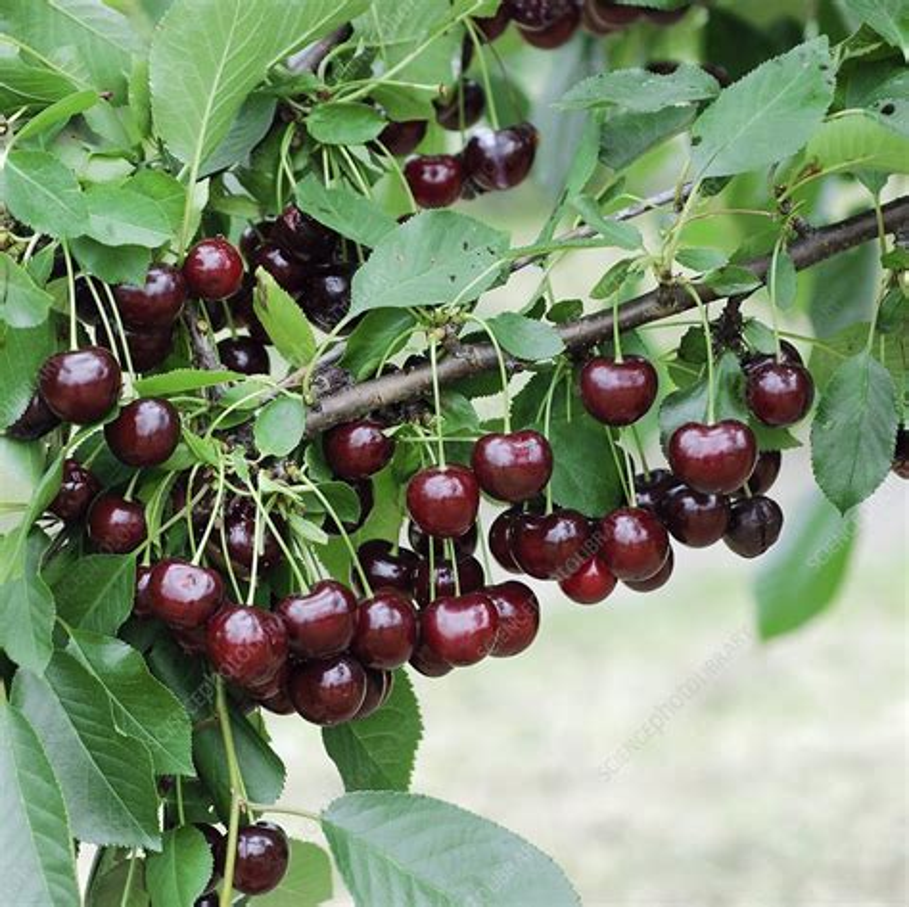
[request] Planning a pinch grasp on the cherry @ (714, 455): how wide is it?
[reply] 2.4 centimeters
